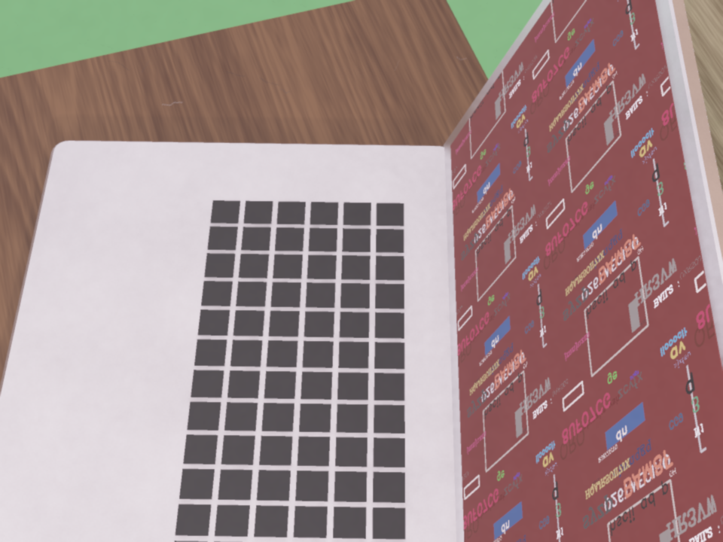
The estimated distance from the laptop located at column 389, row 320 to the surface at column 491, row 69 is 139.3 cm.
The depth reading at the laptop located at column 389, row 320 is 64.8 cm.
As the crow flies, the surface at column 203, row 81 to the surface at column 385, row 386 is 25.9 cm.
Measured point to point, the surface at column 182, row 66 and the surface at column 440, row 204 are 20.4 cm apart.
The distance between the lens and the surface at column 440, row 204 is 69.6 cm.
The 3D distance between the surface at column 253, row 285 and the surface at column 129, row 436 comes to 11.0 cm.
